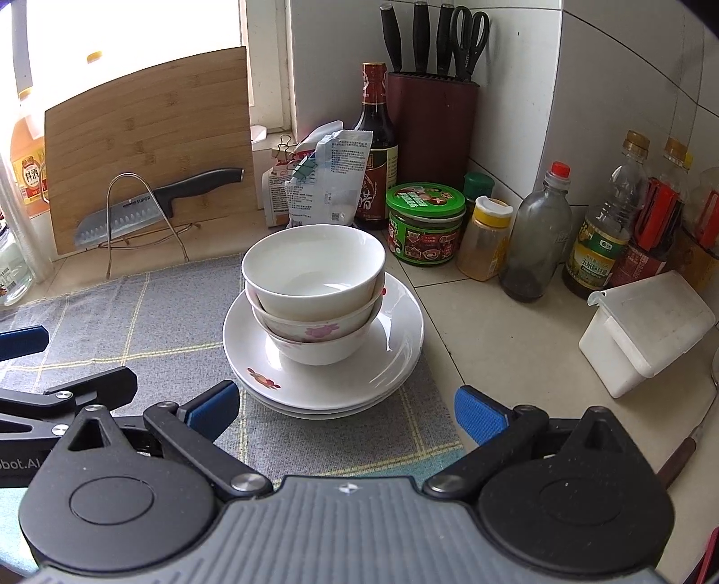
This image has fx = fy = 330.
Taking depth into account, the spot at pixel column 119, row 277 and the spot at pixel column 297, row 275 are 327mm apart.
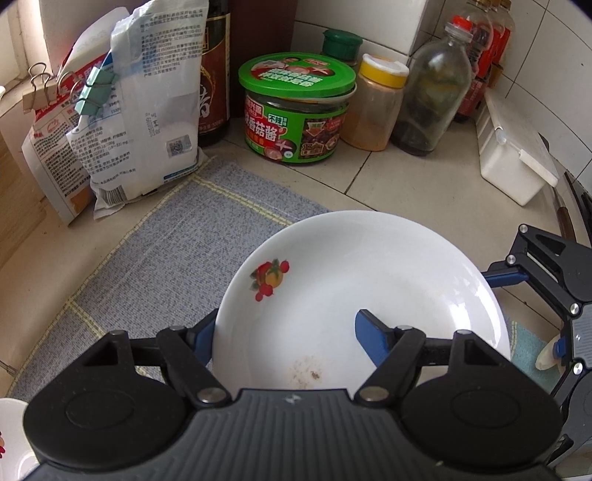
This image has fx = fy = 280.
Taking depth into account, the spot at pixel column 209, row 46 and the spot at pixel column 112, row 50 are 79mm apart.
